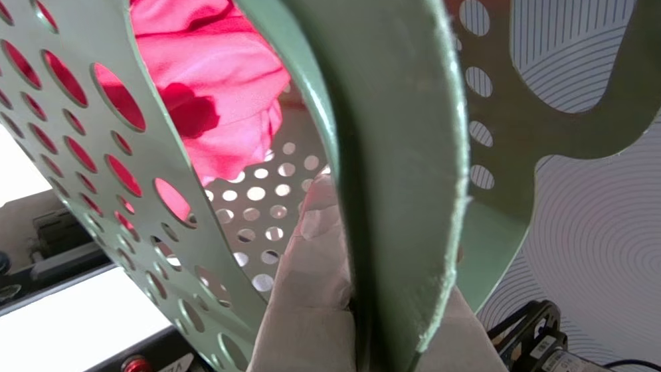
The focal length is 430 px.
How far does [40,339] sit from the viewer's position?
0.375m

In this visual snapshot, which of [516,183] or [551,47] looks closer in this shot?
[516,183]

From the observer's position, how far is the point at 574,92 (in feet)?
2.270

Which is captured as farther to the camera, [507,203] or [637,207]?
[637,207]

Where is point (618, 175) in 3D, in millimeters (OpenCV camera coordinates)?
(436, -15, 670)

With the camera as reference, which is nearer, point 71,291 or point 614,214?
point 71,291

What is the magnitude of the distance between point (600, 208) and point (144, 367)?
70.2 cm

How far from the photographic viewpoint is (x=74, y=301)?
1.258 feet

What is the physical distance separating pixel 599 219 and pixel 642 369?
0.946 feet

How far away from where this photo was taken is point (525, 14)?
0.697m

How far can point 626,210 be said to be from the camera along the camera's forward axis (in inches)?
26.74

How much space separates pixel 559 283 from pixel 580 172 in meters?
0.222

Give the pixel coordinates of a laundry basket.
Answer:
(394, 131)

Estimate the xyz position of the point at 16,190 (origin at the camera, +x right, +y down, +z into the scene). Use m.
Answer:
(-0.421, 0.007, 0.562)

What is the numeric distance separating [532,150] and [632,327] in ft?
2.361

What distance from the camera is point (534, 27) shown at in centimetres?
69.9

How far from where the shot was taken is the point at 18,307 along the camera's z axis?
35.6 centimetres

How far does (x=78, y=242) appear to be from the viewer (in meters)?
0.488
